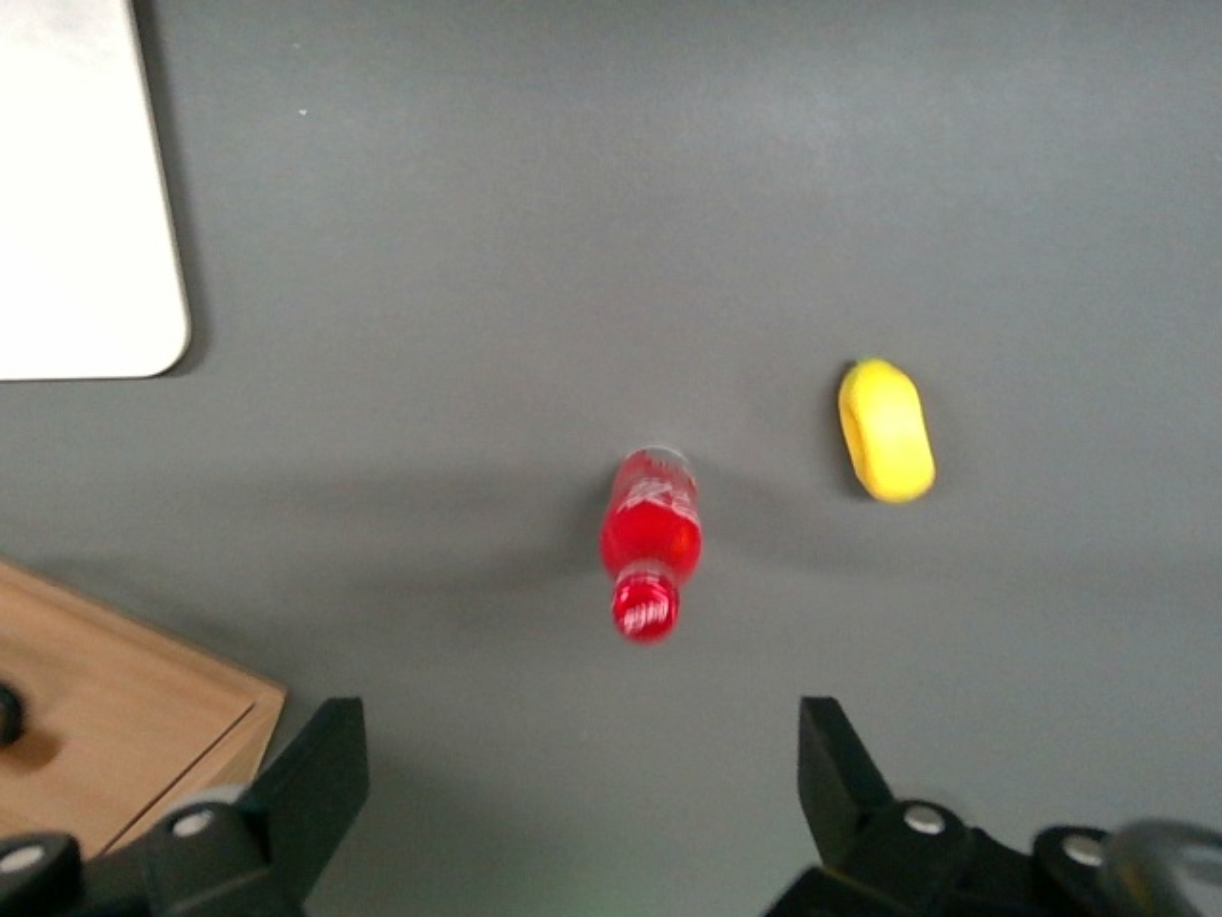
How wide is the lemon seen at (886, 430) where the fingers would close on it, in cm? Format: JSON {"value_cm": 4.9}
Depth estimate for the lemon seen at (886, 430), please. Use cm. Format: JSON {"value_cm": 40.4}
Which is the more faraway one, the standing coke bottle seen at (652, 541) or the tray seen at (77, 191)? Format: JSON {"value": "tray"}
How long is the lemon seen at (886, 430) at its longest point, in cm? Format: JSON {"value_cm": 8.3}
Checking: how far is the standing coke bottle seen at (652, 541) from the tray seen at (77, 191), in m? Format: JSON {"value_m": 0.411}
